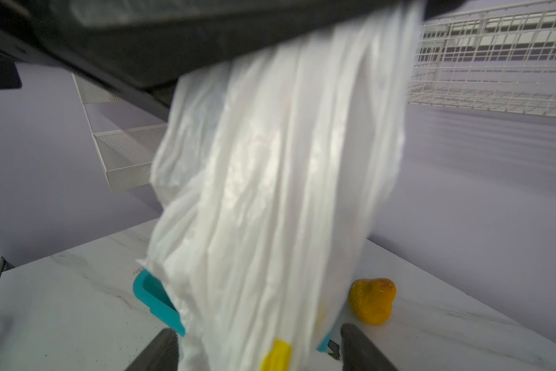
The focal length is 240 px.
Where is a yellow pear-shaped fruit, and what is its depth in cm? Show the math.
Pixel: (370, 293)
Edges: (365, 322), (376, 278)
Span in pixels = sqrt((376 - 365)**2 + (322 - 278)**2) = 45 px
Real span ~ 6.7 cm
Distance from the camera = focal length * real span / span in pixels = 240 * 6.7 / 45 = 35.7 cm
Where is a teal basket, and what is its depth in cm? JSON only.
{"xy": [149, 292], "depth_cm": 33.0}
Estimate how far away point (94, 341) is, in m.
0.370
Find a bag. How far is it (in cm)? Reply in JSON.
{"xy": [277, 159], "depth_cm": 5.4}
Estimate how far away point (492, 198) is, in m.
0.382
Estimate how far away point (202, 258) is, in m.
0.066
